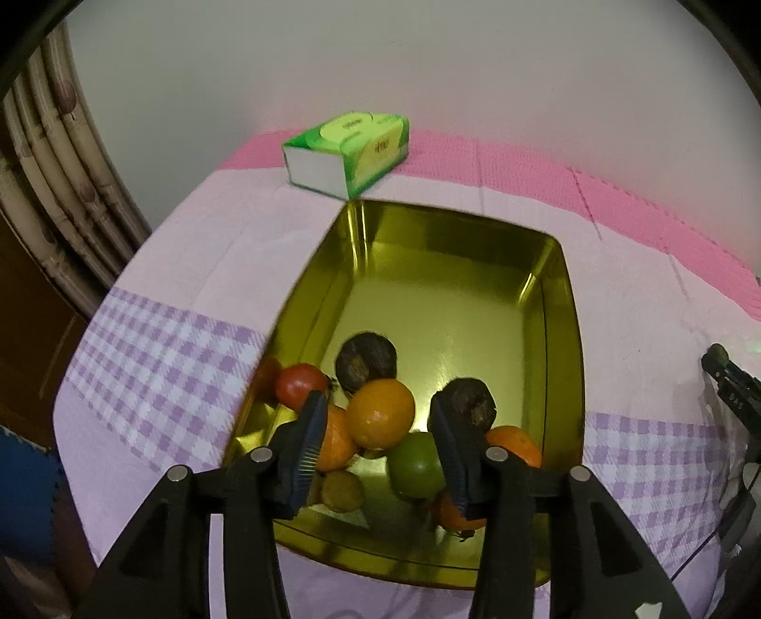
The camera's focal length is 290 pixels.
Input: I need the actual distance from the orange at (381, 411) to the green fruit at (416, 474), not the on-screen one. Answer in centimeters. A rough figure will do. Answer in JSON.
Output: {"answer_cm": 4}
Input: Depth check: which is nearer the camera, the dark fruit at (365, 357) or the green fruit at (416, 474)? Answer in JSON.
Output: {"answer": "green fruit"}
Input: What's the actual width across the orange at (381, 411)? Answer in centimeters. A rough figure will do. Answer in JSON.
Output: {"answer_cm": 3}
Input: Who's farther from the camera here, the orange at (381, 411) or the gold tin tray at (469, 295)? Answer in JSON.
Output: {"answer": "gold tin tray"}
